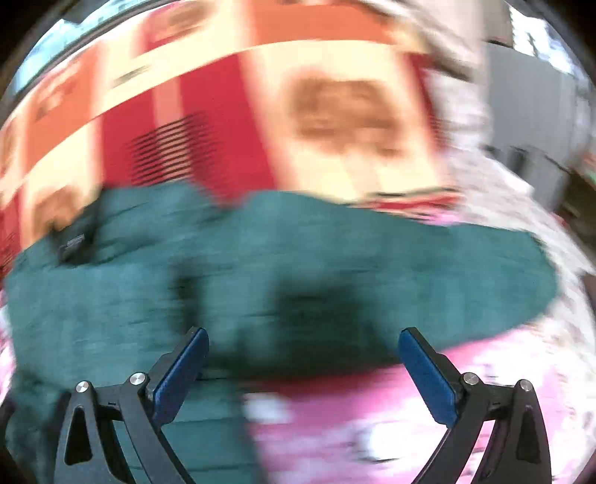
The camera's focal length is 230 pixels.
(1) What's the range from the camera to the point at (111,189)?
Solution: 0.219 metres.
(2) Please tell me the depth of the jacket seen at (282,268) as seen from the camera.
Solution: 0.194 metres.
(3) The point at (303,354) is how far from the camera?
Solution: 0.186 metres.
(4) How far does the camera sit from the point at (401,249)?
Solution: 0.225 metres.
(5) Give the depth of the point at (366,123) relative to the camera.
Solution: 0.274 metres.
